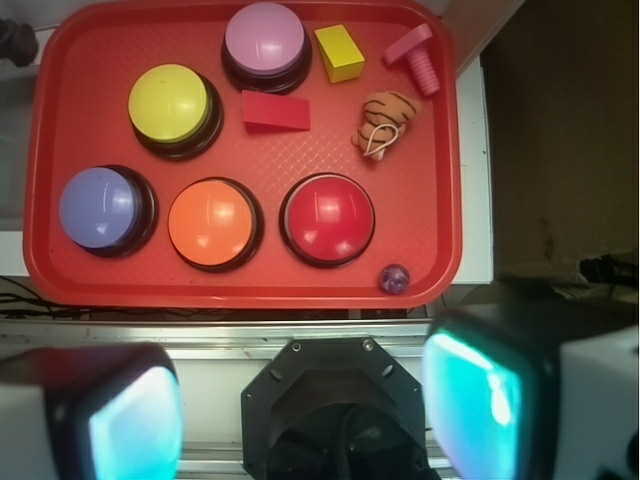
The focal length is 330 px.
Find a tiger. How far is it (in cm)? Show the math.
Location: (383, 120)
Opposite edges: (360, 149), (401, 94)
Span in pixels = sqrt((401 - 360)^2 + (149 - 94)^2) = 69 px
True span: about 5.9 cm
Depth = focal length * true span / span in pixels = 330 * 5.9 / 69 = 28.2 cm
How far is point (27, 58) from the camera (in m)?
0.311
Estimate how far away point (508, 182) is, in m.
0.358
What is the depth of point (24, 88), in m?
0.319
